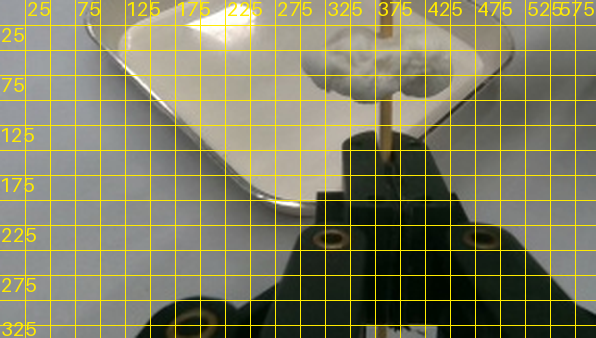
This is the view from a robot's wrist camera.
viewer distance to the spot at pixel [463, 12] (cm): 21.1
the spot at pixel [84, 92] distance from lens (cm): 18.9
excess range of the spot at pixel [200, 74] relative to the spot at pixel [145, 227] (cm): 4.1
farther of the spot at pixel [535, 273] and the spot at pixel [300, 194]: spot at pixel [300, 194]
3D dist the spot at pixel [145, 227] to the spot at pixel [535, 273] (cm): 12.6
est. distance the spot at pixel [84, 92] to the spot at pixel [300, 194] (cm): 10.2
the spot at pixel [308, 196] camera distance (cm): 16.1
